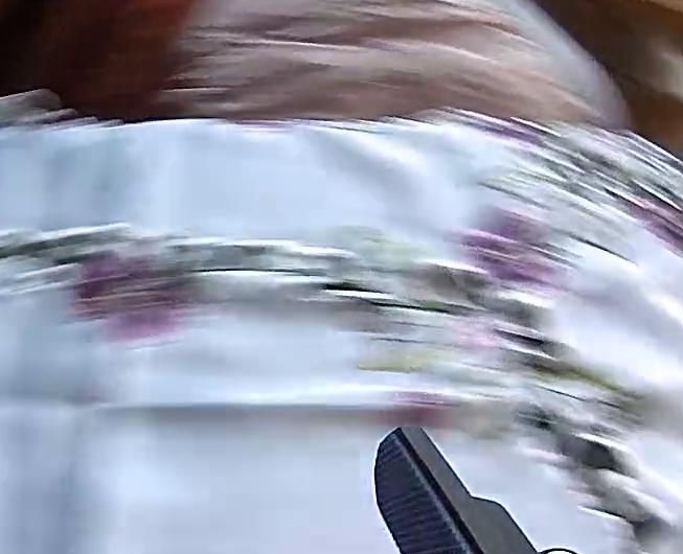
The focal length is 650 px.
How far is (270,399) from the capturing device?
0.262 metres

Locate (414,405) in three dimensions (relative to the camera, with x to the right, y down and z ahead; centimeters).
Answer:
(3.3, 5.4, 27.4)

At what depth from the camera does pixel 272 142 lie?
38.9 cm

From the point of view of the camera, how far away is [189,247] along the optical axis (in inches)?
12.32

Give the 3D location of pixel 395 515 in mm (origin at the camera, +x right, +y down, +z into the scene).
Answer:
(11, 41, 108)

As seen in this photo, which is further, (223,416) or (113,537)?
(223,416)

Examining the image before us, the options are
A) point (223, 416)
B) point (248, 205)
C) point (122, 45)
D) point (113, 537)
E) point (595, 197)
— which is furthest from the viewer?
point (122, 45)

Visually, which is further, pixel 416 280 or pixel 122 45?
pixel 122 45

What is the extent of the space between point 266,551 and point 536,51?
19.96 inches

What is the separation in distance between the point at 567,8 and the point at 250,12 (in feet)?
1.601

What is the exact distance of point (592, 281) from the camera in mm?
352

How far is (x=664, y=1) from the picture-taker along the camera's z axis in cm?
76.0

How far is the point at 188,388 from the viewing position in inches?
10.13

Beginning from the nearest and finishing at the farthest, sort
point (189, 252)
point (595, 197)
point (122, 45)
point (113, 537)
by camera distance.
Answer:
1. point (113, 537)
2. point (189, 252)
3. point (595, 197)
4. point (122, 45)

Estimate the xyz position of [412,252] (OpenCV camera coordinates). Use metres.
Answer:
(0.038, -0.013, 0.340)

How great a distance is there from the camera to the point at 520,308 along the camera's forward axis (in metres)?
0.326

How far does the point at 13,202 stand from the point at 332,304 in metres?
0.179

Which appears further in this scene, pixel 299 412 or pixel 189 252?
pixel 189 252

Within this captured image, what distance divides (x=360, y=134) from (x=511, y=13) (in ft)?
1.176

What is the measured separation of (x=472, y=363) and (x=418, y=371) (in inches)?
1.11

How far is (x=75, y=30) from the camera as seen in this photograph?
508mm

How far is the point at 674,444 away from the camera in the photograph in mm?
282
